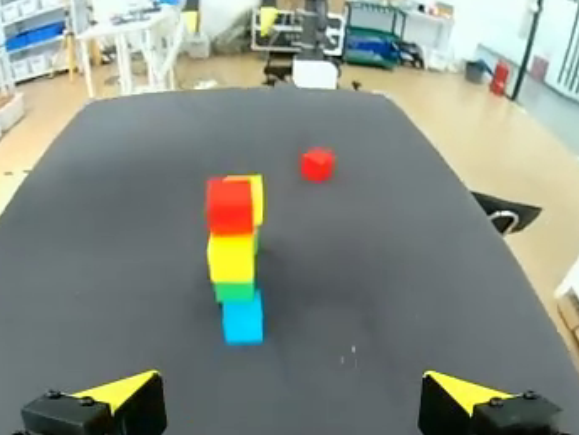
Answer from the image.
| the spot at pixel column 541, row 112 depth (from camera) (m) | 3.06 |
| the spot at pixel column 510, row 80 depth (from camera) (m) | 3.44 |
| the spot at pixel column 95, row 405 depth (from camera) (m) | 0.07 |
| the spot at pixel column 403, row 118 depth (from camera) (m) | 0.65 |
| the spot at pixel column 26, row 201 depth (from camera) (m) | 0.41 |
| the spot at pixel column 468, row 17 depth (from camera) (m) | 3.46 |
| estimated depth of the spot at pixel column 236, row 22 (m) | 3.55 |
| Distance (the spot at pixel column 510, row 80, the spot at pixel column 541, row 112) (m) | 0.63 |
